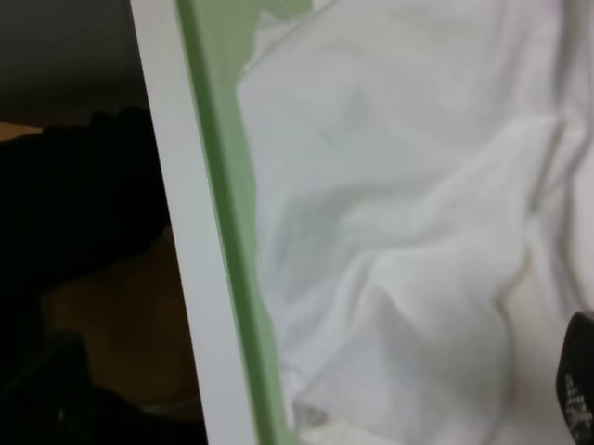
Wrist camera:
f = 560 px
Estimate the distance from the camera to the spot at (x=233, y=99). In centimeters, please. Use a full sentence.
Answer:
Relative to the camera, the spot at (x=233, y=99) sits at a depth of 31 cm.
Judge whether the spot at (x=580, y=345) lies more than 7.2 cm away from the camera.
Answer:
Yes.
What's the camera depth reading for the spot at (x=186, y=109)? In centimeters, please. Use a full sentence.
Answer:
Looking through the camera, the spot at (x=186, y=109) is about 32 cm away.
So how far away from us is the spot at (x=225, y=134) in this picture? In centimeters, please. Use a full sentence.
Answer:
The estimated depth of the spot at (x=225, y=134) from the camera is 31 cm.
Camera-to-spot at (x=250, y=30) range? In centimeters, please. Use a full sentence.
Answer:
The spot at (x=250, y=30) appears at a camera distance of 30 cm.
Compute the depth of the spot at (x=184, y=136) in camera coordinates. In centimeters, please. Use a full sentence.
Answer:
The camera is separated from the spot at (x=184, y=136) by 32 cm.
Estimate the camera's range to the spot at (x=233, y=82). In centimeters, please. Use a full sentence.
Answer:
Relative to the camera, the spot at (x=233, y=82) sits at a depth of 31 cm.
